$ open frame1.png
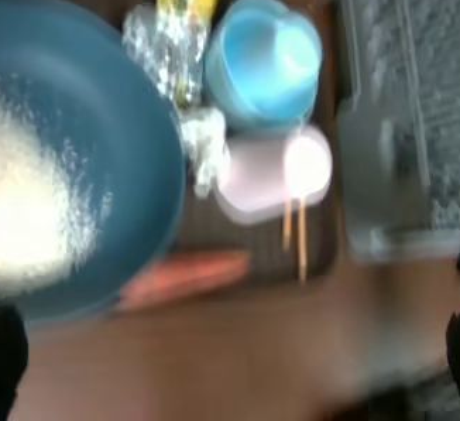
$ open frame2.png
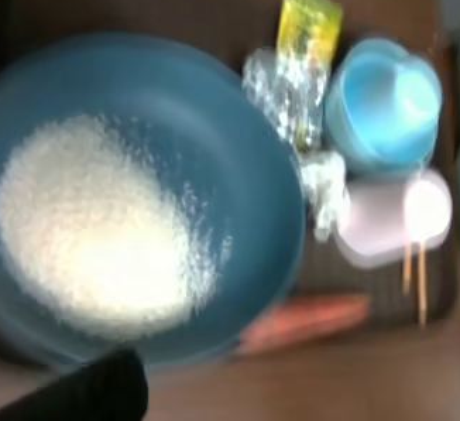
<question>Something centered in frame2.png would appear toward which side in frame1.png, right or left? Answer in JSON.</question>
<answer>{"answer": "left"}</answer>
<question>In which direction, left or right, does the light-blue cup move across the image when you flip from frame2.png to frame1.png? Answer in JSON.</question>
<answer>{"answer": "left"}</answer>
